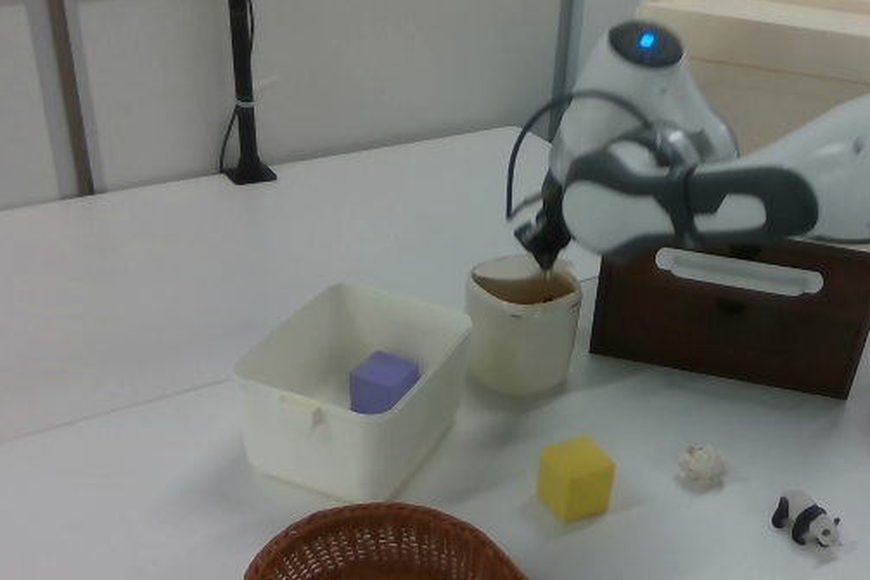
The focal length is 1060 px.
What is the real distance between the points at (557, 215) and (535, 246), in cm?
5.4
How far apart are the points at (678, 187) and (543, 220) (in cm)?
31.0
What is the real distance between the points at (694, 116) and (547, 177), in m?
0.208
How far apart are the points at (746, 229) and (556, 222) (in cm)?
34.8
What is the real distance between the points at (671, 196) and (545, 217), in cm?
29.5
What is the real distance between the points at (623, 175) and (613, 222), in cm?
4.1
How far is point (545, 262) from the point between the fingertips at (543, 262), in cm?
1.6
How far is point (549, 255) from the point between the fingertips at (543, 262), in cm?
3.0
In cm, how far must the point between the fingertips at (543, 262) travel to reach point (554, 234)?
8.9
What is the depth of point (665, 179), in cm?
85.7
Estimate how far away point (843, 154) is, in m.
0.770
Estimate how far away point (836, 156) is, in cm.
77.3
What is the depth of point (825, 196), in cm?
78.4
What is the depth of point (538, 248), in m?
1.166
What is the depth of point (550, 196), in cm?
110.6
